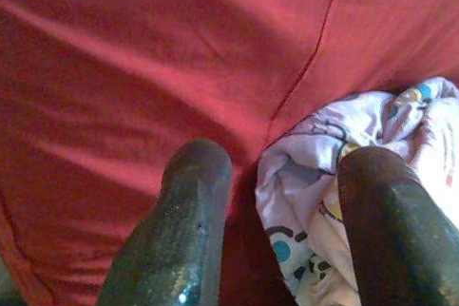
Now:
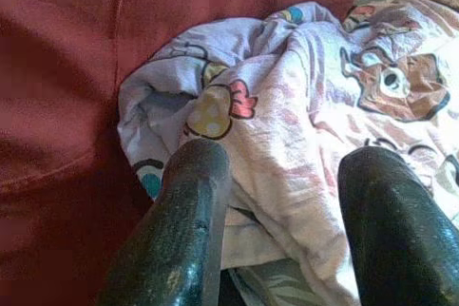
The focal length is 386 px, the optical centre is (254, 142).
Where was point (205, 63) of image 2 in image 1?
[342, 143]
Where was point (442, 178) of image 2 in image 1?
out of view
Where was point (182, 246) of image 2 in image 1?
on the gripper
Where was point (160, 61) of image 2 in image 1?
[301, 136]
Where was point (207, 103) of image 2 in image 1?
hidden
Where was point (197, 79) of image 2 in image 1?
[333, 157]
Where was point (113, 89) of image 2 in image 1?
[257, 156]
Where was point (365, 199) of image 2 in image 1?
on the gripper
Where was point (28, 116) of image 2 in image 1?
hidden
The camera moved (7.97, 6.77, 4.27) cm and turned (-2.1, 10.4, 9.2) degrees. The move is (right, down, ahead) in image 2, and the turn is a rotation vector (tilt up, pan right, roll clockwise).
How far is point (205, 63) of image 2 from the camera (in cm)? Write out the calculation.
In image 1: (342, 143)
Lens distortion: small
Corrected for the turn = (342, 143) rotated by (2.1, -10.4, -9.2) degrees = (269, 121)
Disparity in x = 269 − 205 = 64 px
Pixels from centre = 269 − 254 = 15 px
Depth = (focal length × move right − pixels from centre × move ahead) ÷ disparity = (386 × 7.97 − 15 × 4.27) ÷ 64 = (3076.42 − 64.05) ÷ 64 = 3012.37 ÷ 64 = 47.1 cm
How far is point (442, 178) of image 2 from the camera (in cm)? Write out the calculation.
In image 1: out of view, so can't triangulate
Depth ≈ 39.6 cm
